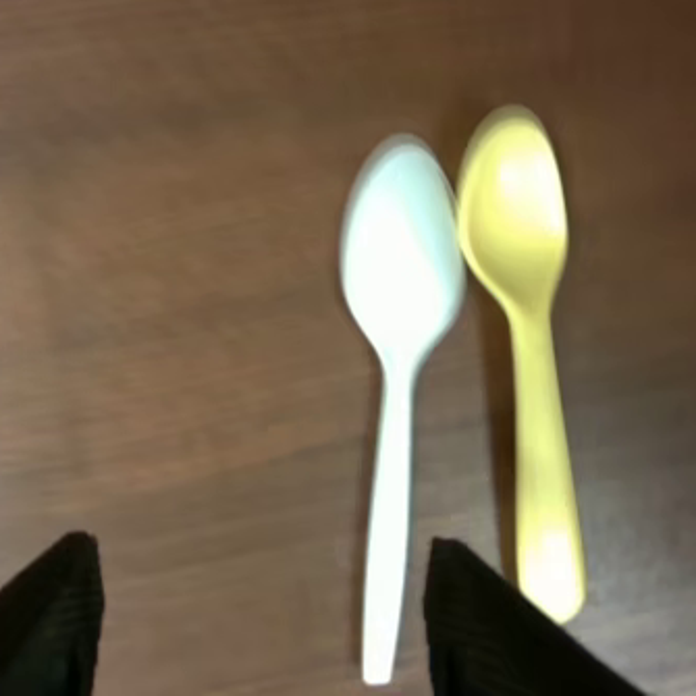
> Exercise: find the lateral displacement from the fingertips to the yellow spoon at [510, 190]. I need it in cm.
right by 7.1 centimetres
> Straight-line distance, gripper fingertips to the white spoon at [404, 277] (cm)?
12.3 centimetres
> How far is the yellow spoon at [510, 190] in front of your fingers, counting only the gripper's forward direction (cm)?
12.2 centimetres
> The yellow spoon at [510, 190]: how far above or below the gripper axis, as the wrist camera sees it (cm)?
up by 2.4 centimetres
